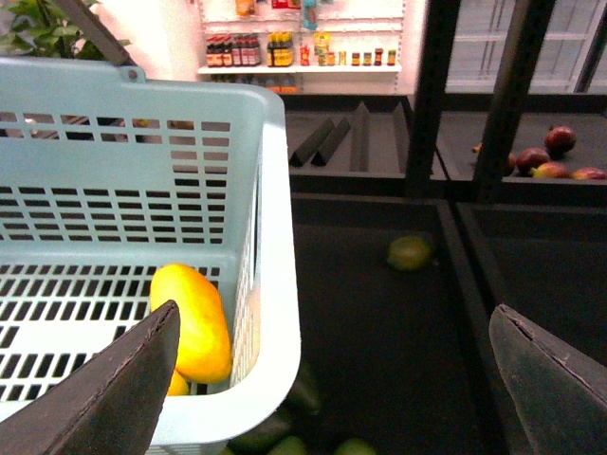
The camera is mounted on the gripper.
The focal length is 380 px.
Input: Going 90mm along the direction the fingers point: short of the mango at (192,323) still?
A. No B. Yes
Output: B. Yes
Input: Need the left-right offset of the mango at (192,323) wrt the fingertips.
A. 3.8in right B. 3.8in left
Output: B. 3.8in left
